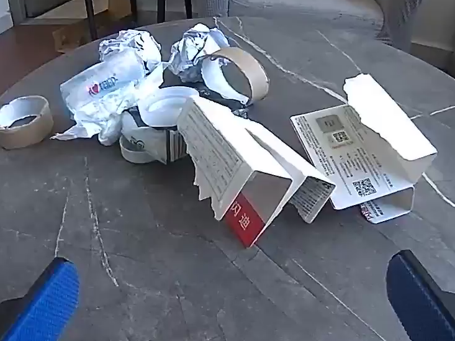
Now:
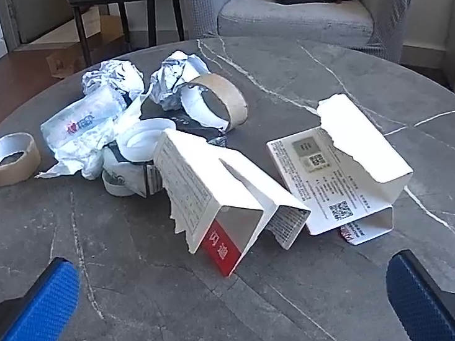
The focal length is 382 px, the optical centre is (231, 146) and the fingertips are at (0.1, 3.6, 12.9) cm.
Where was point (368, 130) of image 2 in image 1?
[393, 110]
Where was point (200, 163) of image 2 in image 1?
[228, 130]
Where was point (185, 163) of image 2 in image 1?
[213, 129]
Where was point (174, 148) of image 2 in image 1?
[201, 113]
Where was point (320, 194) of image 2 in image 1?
[344, 170]
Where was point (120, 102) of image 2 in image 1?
[142, 68]
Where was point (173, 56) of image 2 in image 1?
[195, 28]
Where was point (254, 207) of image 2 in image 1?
[284, 175]
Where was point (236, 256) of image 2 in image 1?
[259, 227]
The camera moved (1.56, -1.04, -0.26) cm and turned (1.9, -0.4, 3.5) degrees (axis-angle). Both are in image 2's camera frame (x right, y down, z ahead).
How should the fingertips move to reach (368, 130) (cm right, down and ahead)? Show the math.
Match in image 1: (393, 110)
Lens distortion: too large to triangulate
Estimated depth ≈ 20.6 cm
Right of the camera ≈ 7.7 cm
Down from the camera ≈ -0.9 cm
Offset = (right, down, depth) − fingertips = (7.7, -0.9, 20.6) − (0.1, 3.6, 12.9) = (7.6, -4.5, 7.7) cm
Would the fingertips close on that exact spot? no
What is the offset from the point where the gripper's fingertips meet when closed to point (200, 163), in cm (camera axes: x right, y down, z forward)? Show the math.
Match in image 1: (228, 130)
Lens distortion: small
Corrected for the turn = (228, 130) rotated by (-1.9, 0.4, -3.5) degrees = (230, 143)
Parallax in x = 230 − 200 = 30 px
Pixels from centre = 230 − 231 = -1 px
Depth = (focal length × move right − pixels from centre × move ahead) / parallax = (382 × 1.56 − (-1) × (-0.26)) / 30 = (595.92 − 0.26) / 30 = 595.66 / 30 = 19.9 cm
Right of the camera = (x − centre x) × depth / focal length = (200 − 231) × 19.9 / 382 = -1.6 cm
Down from the camera = (y − centre y) × depth / focal length = (163 − 146) × 19.9 / 382 = 0.9 cm
Offset = (right, down, depth) − fingertips = (-1.6, 0.9, 19.9) − (0.1, 3.6, 12.9) = (-1.7, -2.7, 7.0) cm
Would the fingertips close on that exact spot? no
